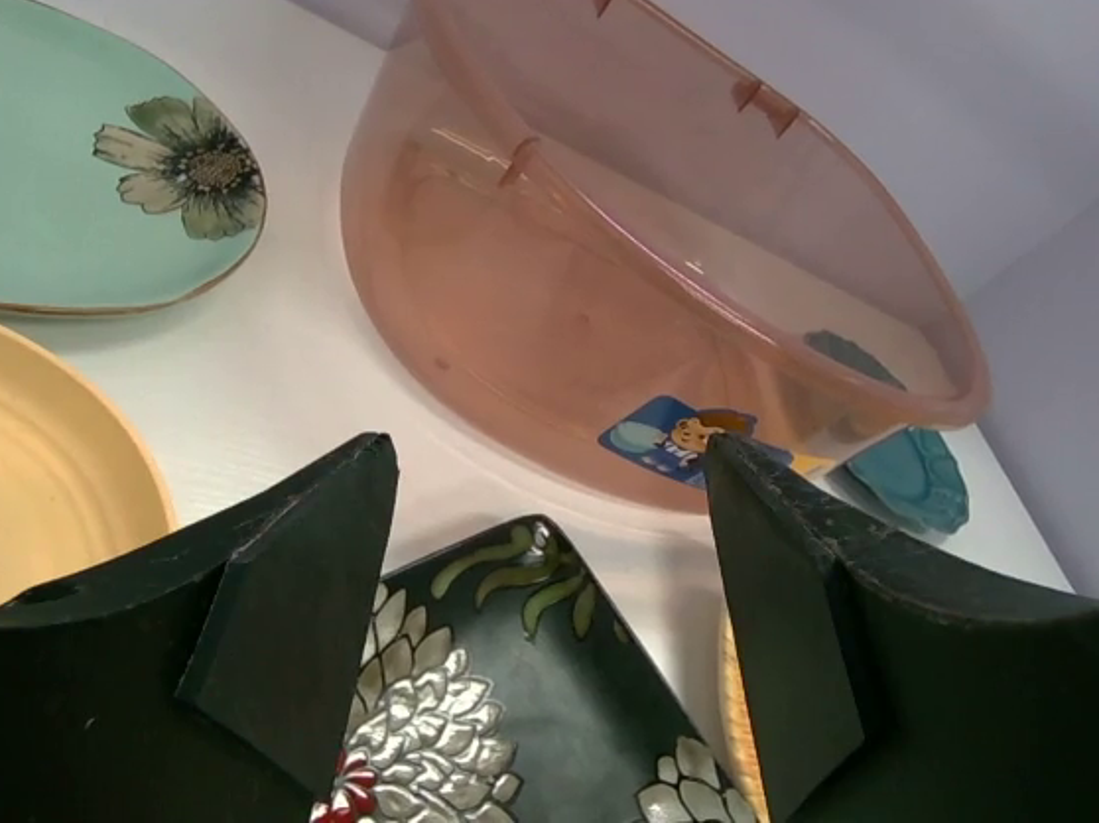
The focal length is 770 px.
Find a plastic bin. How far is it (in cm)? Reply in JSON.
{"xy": [607, 237], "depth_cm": 29.6}
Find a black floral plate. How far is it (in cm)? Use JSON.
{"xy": [513, 703], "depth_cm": 31.0}
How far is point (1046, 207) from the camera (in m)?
0.855
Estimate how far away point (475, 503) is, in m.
0.375
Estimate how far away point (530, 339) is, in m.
0.348
